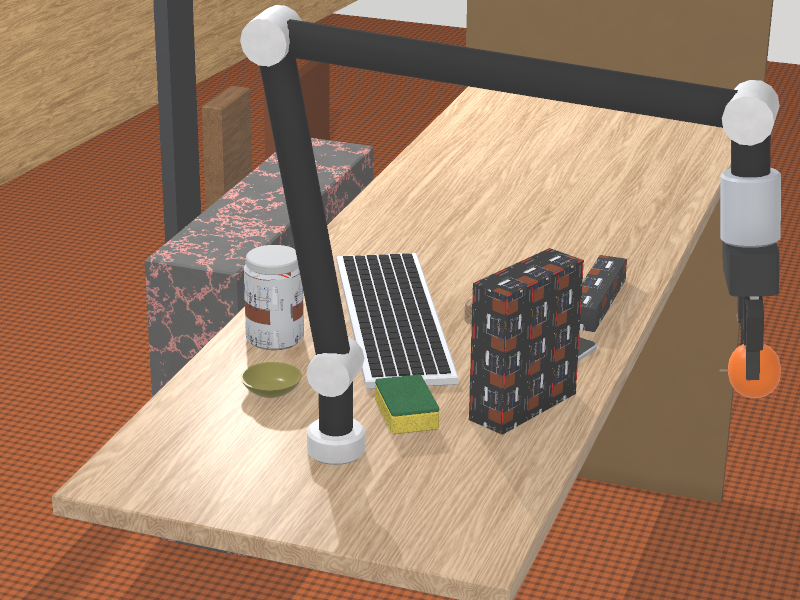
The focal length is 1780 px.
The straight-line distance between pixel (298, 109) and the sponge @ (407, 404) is 0.46 meters.
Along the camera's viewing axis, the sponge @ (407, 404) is 2.37 meters out.
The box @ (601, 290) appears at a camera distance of 2.69 meters.
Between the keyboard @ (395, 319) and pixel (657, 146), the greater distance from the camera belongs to pixel (657, 146).
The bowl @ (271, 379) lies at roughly 2.49 meters from the camera.
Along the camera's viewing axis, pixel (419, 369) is 2.49 meters out.
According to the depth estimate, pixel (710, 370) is 3.78 meters from the camera.
